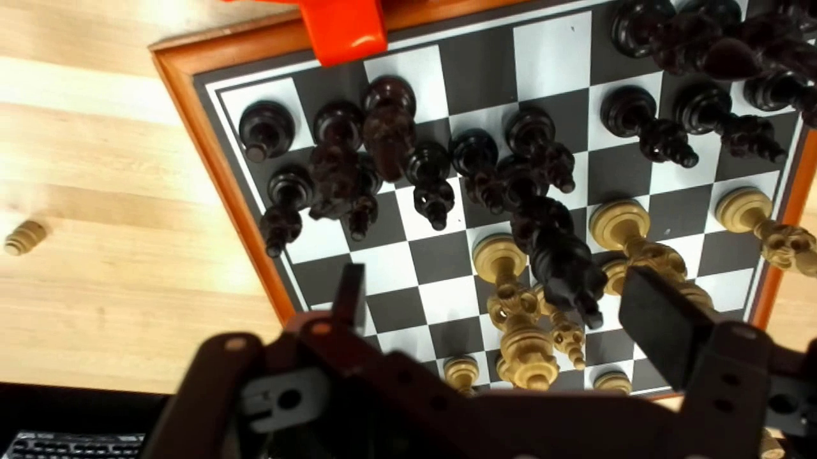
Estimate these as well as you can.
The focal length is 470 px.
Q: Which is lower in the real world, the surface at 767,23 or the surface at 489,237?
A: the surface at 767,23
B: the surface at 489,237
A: B
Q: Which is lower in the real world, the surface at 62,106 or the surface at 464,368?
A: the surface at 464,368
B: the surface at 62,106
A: B
